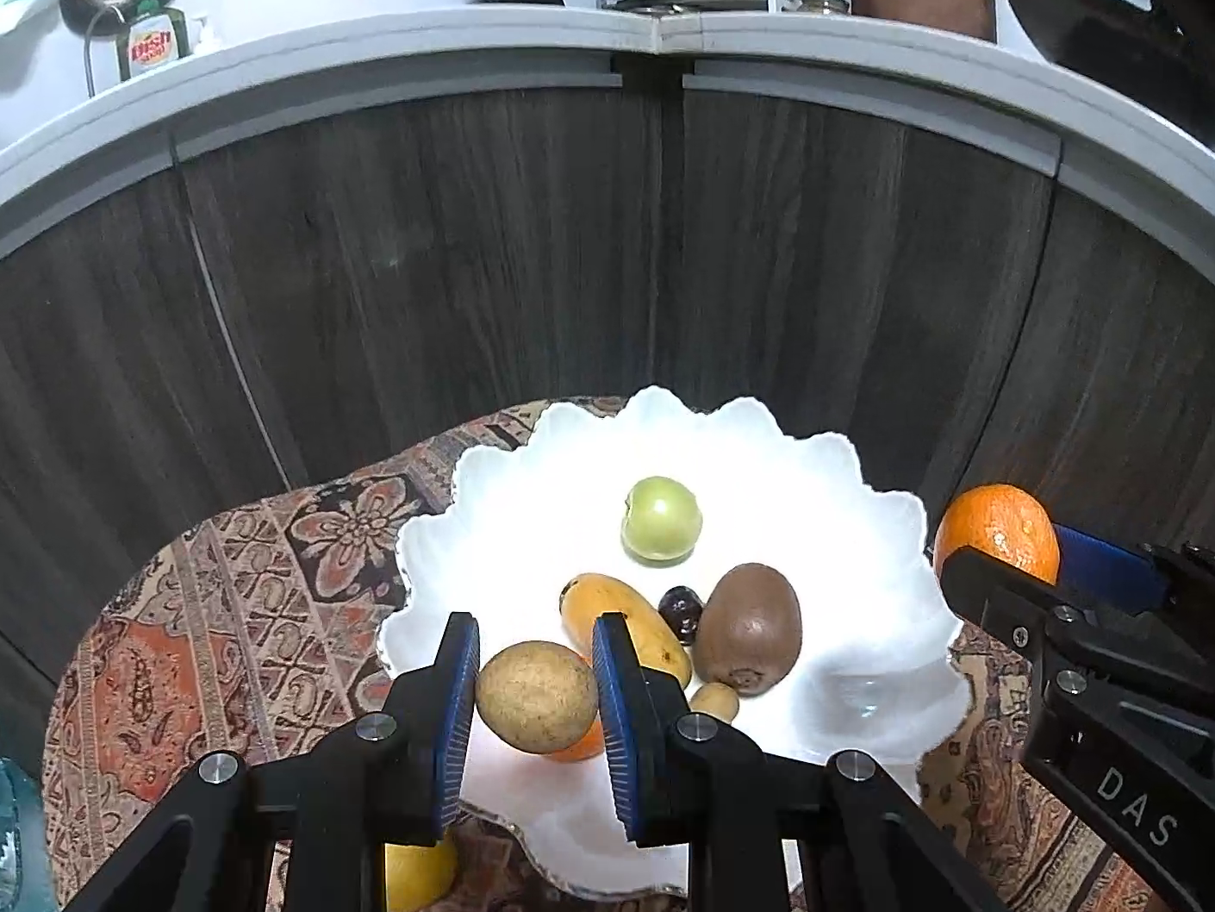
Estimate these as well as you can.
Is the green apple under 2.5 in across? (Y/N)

Y.

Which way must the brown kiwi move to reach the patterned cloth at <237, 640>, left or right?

left

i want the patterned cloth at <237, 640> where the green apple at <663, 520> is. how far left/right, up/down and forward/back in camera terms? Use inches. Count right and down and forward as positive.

[+10.1, -3.1, +0.0]

